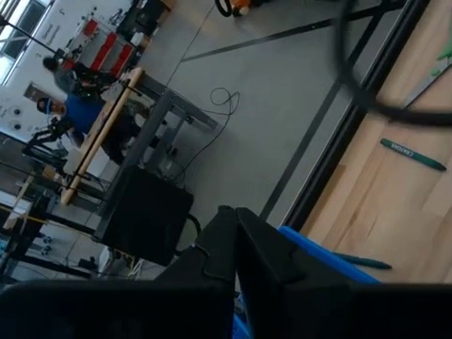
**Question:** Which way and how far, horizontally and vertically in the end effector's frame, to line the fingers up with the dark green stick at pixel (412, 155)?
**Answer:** 22.7 cm right; 4.8 cm down

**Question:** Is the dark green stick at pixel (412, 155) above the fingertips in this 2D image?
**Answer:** yes

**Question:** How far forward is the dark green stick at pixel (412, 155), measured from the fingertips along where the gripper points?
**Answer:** approximately 24.7 cm

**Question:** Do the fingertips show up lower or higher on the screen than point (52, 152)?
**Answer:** lower

